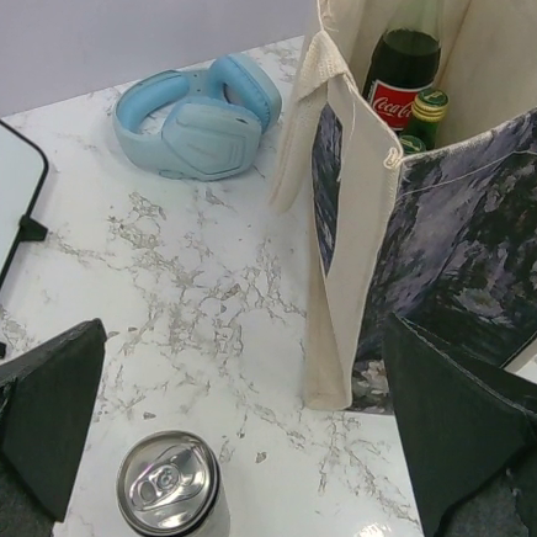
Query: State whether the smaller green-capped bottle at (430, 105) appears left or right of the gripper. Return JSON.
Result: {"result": "right"}
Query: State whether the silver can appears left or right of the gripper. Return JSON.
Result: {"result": "left"}
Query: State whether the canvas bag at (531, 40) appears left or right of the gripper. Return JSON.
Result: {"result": "right"}
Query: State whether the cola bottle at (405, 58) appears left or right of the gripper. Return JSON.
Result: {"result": "right"}
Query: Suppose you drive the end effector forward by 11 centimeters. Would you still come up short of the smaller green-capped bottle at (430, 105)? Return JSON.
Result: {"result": true}
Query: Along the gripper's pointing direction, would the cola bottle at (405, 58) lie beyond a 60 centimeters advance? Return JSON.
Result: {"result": false}
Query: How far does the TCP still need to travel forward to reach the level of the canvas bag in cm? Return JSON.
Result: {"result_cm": 27.4}
